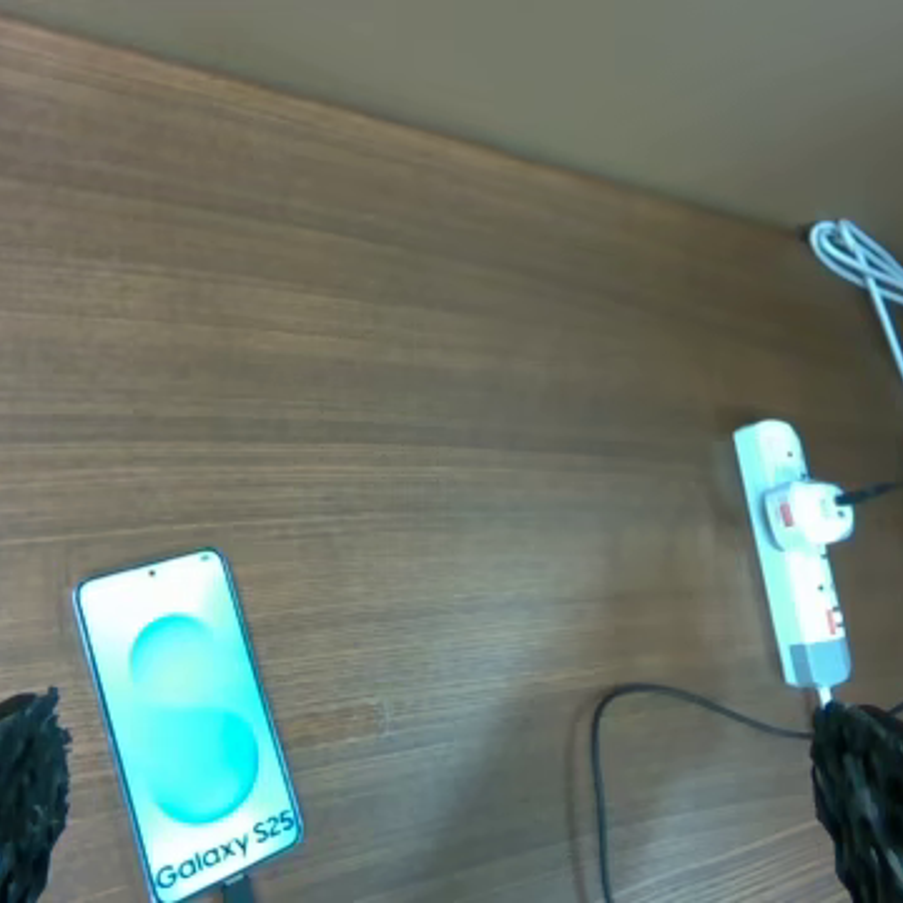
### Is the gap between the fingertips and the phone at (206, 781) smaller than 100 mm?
No.

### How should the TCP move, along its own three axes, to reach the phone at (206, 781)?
Left 111 mm, down 220 mm, forward 190 mm.

